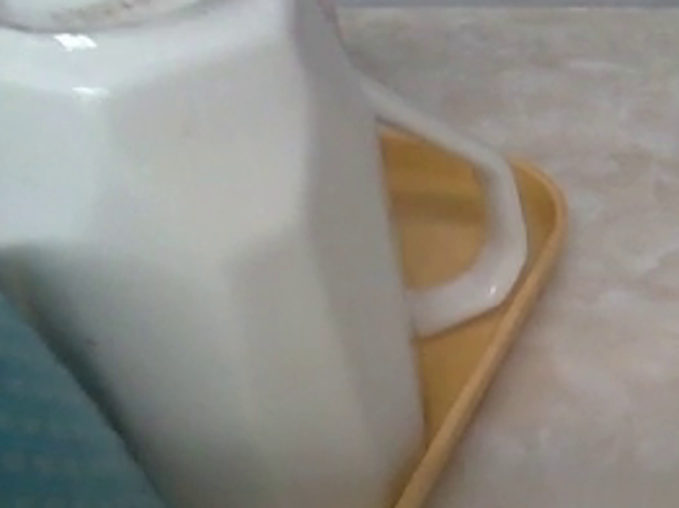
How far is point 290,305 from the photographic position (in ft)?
0.597

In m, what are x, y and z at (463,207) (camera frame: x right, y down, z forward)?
(0.037, -0.014, 0.308)

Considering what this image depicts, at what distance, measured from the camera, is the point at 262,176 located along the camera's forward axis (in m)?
0.171

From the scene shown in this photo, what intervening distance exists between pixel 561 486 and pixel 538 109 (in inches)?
6.72

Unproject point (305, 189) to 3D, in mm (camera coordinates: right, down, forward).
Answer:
(-5, -10, 177)

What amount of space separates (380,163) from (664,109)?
186mm

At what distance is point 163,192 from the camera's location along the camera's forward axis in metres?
0.166

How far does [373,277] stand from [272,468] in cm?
4.2

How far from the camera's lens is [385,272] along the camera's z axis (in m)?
0.203

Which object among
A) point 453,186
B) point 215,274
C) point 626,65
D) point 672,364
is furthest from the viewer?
point 626,65

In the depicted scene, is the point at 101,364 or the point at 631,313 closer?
the point at 101,364

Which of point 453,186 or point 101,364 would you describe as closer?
point 101,364

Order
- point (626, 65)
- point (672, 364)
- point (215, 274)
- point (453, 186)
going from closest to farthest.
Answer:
point (215, 274)
point (672, 364)
point (453, 186)
point (626, 65)

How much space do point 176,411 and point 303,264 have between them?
0.035m

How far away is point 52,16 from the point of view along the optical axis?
0.573 feet

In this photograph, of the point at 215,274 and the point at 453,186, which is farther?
the point at 453,186

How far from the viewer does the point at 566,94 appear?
366mm

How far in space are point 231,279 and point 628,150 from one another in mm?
198

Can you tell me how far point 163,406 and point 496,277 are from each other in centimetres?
10.4

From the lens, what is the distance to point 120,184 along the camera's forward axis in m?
0.165

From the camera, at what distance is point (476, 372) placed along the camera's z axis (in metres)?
0.240

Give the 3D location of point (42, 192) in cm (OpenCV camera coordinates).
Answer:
(-4.4, -0.9, 16.8)

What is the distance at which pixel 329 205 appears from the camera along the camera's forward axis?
18.2 centimetres
